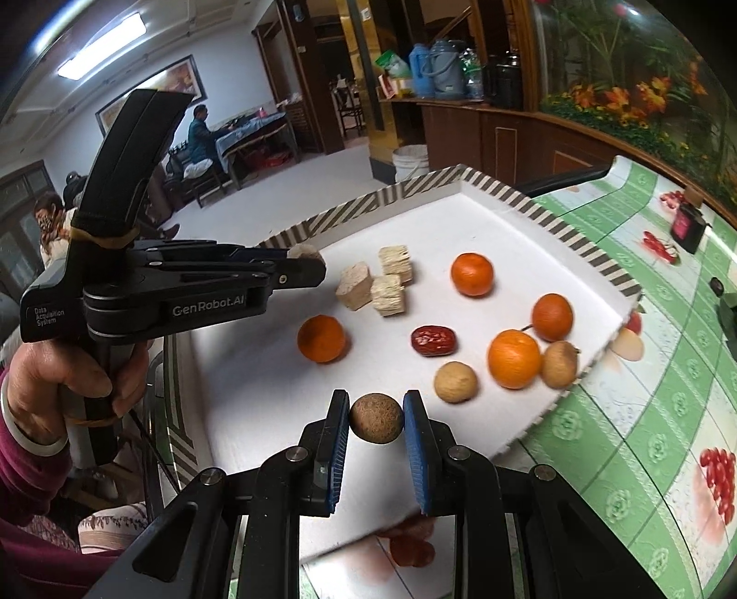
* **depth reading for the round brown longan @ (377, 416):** 109 mm
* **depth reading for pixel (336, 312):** 209 mm
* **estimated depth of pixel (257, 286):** 116 mm
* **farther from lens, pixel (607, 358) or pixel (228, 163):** pixel (228, 163)
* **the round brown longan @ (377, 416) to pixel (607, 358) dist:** 173 mm
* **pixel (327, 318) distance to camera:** 178 mm
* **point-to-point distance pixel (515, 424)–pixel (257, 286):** 151 mm
